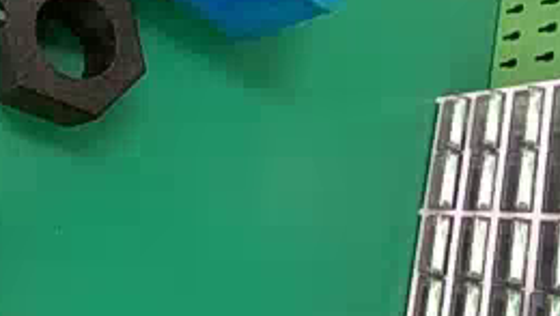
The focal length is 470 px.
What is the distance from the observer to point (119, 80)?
279 millimetres

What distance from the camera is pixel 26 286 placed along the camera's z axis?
0.276 m

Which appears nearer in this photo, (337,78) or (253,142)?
(253,142)

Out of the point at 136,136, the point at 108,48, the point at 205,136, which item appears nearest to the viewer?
the point at 108,48

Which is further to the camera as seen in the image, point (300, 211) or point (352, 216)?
point (352, 216)

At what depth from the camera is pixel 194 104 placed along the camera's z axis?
0.382 m

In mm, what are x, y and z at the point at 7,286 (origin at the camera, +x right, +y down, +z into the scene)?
(-170, 81, 268)

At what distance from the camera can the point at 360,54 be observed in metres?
0.554

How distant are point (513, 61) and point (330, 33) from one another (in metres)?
0.426

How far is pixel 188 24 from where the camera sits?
1.256 feet

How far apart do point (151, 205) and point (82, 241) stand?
0.198ft

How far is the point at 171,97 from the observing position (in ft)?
1.198

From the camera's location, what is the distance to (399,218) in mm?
598

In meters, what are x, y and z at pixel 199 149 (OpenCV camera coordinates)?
(-0.068, -0.007, 0.382)

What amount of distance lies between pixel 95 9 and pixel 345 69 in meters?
0.314

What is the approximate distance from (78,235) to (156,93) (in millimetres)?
123

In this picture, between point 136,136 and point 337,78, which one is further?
point 337,78

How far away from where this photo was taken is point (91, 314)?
1.005 feet

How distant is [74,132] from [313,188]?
25.4cm

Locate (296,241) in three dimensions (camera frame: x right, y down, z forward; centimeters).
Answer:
(1.5, 8.3, 46.3)

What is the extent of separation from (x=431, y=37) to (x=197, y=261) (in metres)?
0.477

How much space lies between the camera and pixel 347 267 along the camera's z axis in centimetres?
52.1

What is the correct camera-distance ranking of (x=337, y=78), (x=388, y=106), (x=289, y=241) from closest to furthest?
(x=289, y=241) < (x=337, y=78) < (x=388, y=106)
